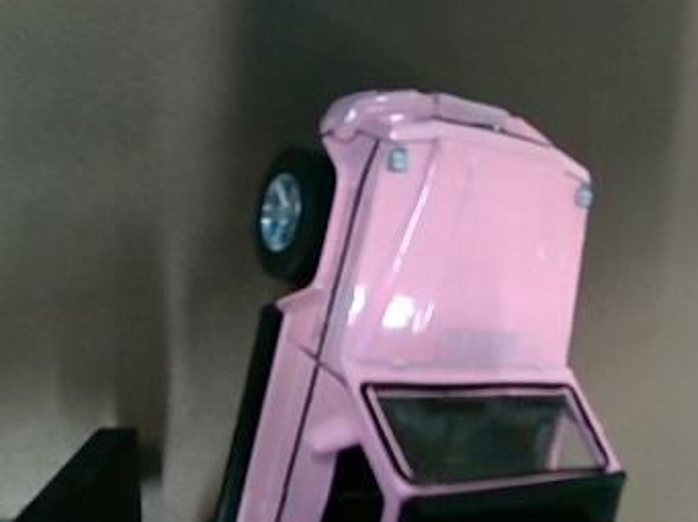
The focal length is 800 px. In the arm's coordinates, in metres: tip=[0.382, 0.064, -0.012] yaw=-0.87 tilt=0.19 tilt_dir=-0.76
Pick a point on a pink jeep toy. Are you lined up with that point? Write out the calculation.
Pink jeep toy: at (418, 463)
Where the gripper would land: (377, 446)
Gap right in the image ≈ -0.002 m
Gap up in the image ≈ 0.025 m, ignoring height (the point only appears below the landing spot because of the viewpoint)
Image right, in the arm's axes = (cos(yaw), sin(yaw)) = (cos(-0.87), sin(-0.87)) = (0.645, -0.764)
Image up, in the arm's axes = (-sin(yaw), cos(yaw)) = (0.764, 0.645)
Move = gap right × image right + gap up × image up = -0.002 × (0.645, -0.764) + 0.025 × (0.764, 0.645) = (0.018, 0.018) m
Target = tip + move = (0.382, 0.064) + (0.018, 0.018) = (0.400, 0.082) m
Length of the move = √(0.018² + 0.018²) = 0.025 m
Lined up (within 0.02 m)? 0.025 ≥ 0.02, so no
